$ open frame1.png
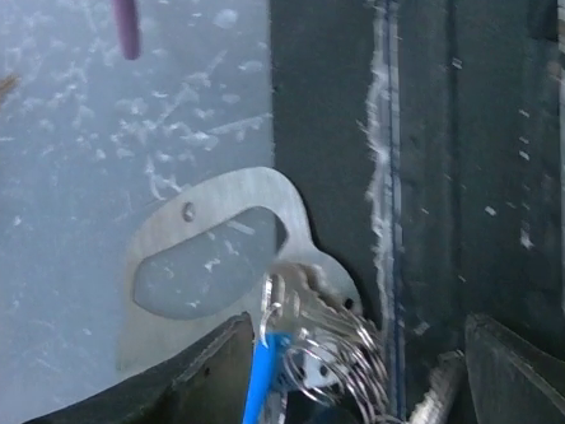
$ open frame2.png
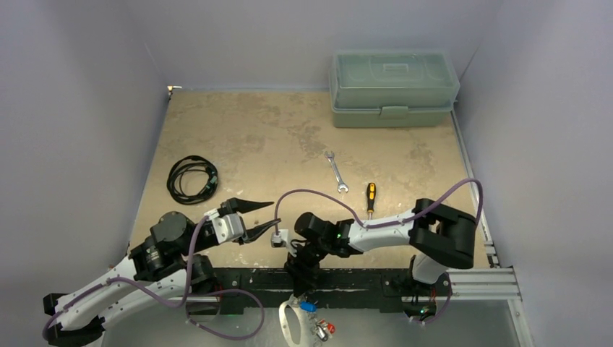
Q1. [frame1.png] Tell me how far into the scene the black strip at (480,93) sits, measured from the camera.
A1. 14.2 cm.

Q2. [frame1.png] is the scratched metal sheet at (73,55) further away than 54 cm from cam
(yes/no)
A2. No.

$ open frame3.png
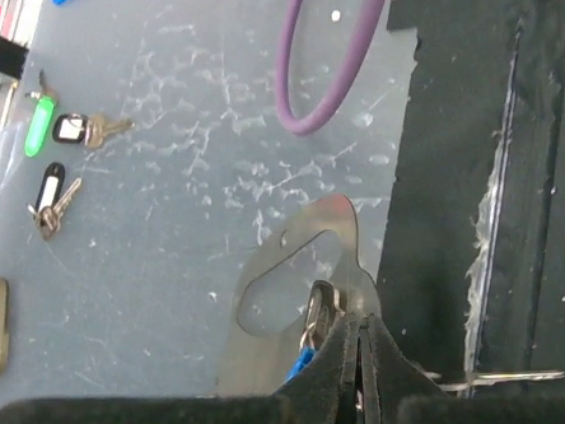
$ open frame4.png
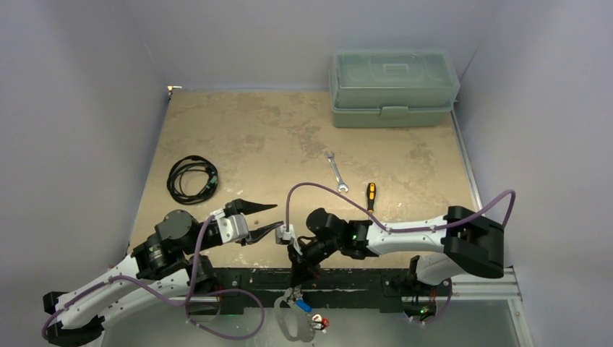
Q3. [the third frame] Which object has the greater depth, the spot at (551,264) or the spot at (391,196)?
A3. The spot at (391,196).

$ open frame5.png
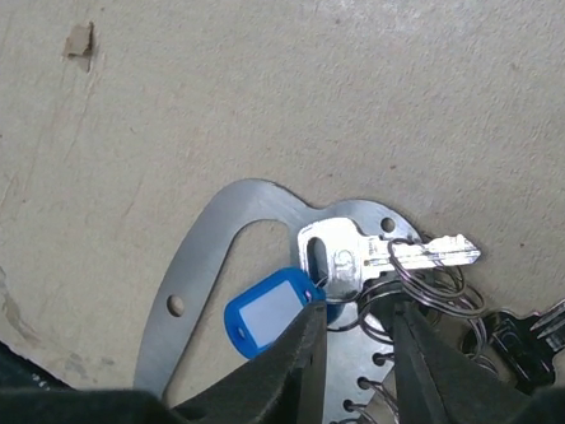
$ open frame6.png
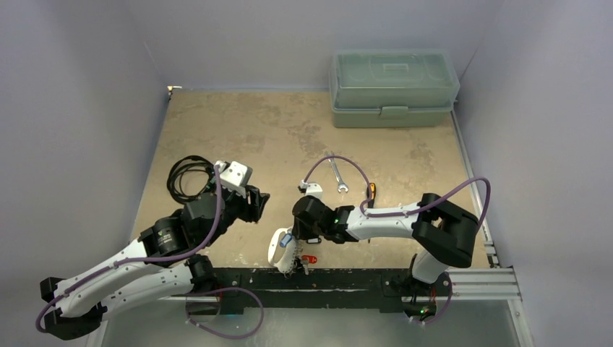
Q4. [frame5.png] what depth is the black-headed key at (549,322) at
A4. 13.6 cm.

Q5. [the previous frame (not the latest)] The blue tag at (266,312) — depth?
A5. 18.1 cm.

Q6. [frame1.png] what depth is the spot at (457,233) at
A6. 15.0 cm.

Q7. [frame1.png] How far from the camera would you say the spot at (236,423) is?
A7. 11.9 cm.

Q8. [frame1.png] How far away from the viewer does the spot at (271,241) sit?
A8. 20.0 cm.

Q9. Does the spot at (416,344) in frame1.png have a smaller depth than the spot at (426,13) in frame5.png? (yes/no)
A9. No.

